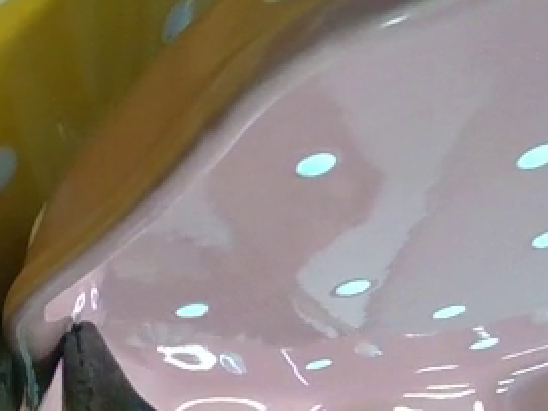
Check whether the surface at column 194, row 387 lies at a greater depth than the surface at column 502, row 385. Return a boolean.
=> False
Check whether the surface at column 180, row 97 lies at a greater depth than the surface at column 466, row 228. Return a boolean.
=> False
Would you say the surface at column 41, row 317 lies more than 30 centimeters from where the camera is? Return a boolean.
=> False
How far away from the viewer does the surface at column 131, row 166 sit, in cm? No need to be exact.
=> 11 centimeters
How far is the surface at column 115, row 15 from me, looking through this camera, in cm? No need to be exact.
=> 12 centimeters
